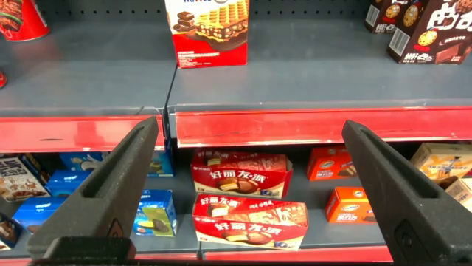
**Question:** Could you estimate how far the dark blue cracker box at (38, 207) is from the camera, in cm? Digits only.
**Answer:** 45.3

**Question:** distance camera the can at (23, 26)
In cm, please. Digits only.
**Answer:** 37.8

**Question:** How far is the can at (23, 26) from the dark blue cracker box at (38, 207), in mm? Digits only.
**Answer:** 319

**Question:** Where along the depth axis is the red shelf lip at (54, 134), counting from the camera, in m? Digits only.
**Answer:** 0.253

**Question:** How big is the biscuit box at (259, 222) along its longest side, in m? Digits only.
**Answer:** 0.220

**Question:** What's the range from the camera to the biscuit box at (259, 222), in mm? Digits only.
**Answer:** 462

